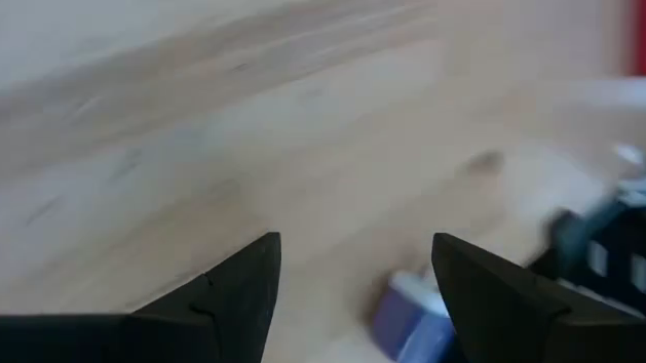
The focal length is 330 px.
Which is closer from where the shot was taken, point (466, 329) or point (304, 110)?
point (466, 329)

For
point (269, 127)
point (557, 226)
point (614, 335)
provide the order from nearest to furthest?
point (614, 335) → point (269, 127) → point (557, 226)

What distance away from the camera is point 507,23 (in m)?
0.159

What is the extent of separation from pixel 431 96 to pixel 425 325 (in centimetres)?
9.9

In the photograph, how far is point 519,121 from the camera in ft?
0.586

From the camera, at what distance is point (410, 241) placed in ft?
0.520

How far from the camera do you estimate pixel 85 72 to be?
88 mm

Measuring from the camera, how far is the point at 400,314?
0.487 ft

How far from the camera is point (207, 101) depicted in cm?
10.4

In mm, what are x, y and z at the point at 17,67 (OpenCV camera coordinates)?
(-75, -28, 82)

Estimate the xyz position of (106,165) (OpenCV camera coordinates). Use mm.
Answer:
(-62, -5, 95)

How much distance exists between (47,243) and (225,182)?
51 mm

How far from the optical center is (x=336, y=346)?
0.150m

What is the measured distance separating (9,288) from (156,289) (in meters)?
0.036

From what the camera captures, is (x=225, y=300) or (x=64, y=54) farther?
(x=64, y=54)

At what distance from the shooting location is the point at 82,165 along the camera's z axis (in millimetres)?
92

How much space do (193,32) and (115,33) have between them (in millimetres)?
20
